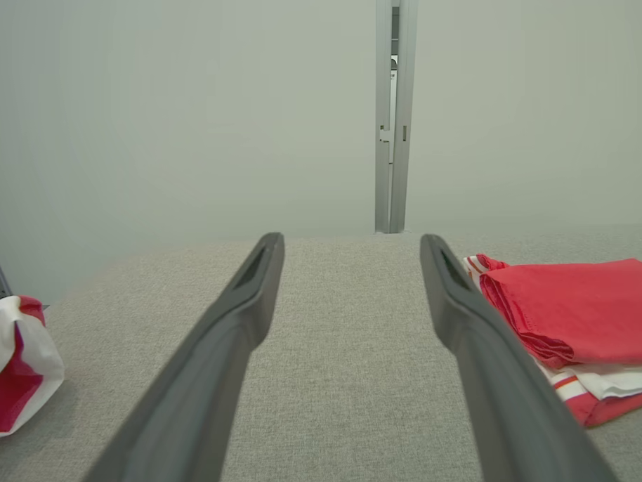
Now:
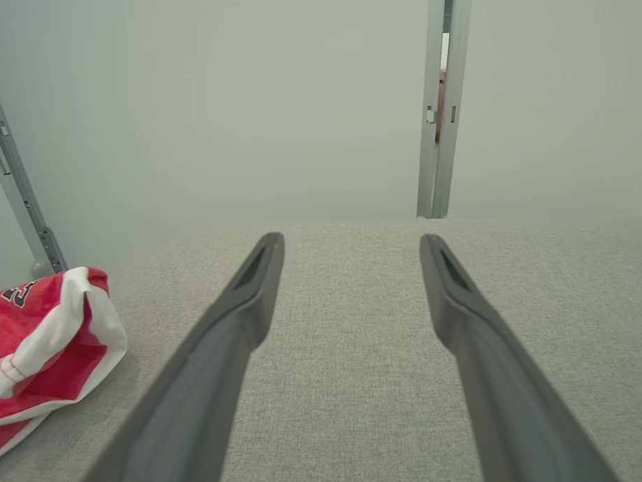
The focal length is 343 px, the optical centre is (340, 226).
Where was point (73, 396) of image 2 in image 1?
[6, 428]
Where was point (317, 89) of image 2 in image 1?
[272, 110]
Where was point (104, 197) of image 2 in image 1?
[52, 221]
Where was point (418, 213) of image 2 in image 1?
[377, 229]
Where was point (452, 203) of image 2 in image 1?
[408, 218]
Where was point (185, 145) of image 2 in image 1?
[139, 166]
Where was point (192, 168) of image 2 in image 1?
[146, 190]
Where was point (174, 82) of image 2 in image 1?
[126, 103]
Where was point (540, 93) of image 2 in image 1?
[482, 113]
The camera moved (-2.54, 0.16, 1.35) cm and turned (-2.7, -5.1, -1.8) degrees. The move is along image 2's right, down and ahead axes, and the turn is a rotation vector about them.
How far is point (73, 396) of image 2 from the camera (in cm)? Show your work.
Match in image 1: (6, 428)
Lens distortion: too large to triangulate
Depth ≈ 24.5 cm
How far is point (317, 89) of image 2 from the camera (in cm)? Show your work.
Match in image 1: (272, 110)
Lens distortion: small
Without the rotation = (272, 110) rotated by (2.7, 5.1, 1.8) degrees = (306, 92)
Disparity in x = 306 - 317 = -11 px
Pixels from centre = 306 - 340 = -34 px
Depth = (focal length * move right - pixels from centre * move ahead) / disparity = (343 * (-2.54) - (-34) * 1.35) / (-11) = (-871.22 - (-45.9)) / (-11) = -825.32 / (-11) = 75.0 cm
